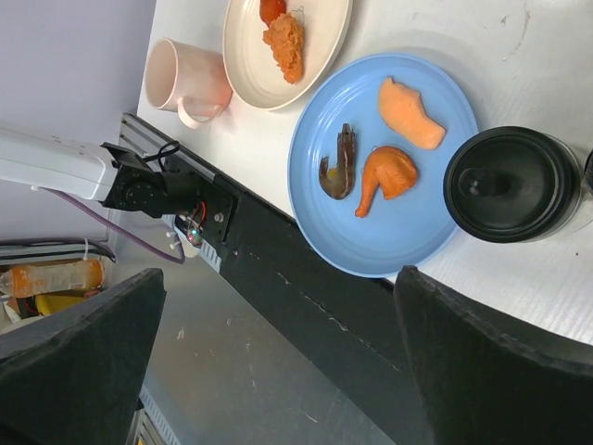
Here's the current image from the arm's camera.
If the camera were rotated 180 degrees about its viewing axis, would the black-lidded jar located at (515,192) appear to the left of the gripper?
yes
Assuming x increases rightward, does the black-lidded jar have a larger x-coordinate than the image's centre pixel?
yes
